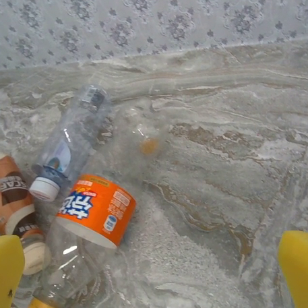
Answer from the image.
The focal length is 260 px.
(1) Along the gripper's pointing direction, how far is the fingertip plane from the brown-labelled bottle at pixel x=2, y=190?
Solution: ~18.4 centimeters
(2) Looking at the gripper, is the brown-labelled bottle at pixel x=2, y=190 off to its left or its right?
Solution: Left
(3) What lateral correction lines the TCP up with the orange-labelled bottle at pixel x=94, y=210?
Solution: Left by 5.0 centimeters
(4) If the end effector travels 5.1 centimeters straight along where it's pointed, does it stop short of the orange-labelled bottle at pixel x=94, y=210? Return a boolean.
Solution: True
